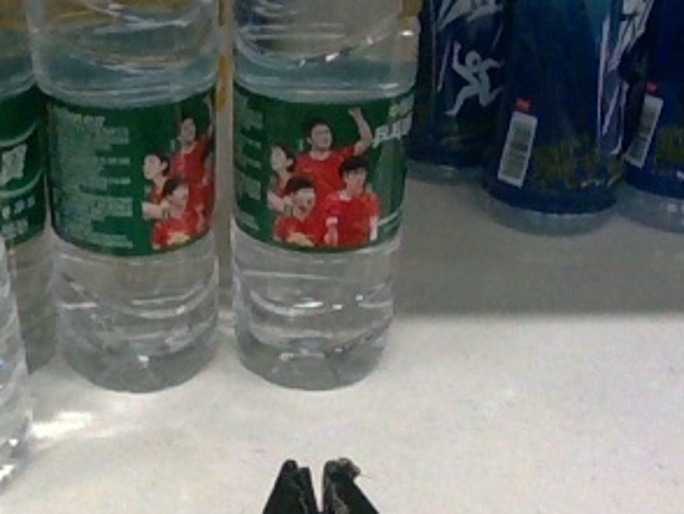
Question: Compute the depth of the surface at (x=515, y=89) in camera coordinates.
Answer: It's roughly 18.6 inches from the lens.

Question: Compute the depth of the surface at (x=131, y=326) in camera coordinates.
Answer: It's roughly 13.2 inches from the lens.

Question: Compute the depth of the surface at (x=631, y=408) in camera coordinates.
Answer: It's roughly 14.4 inches from the lens.

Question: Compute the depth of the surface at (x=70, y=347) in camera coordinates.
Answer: It's roughly 13.8 inches from the lens.

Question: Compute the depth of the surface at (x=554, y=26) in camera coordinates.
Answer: It's roughly 17.5 inches from the lens.

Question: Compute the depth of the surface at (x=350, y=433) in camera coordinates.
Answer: It's roughly 13.4 inches from the lens.

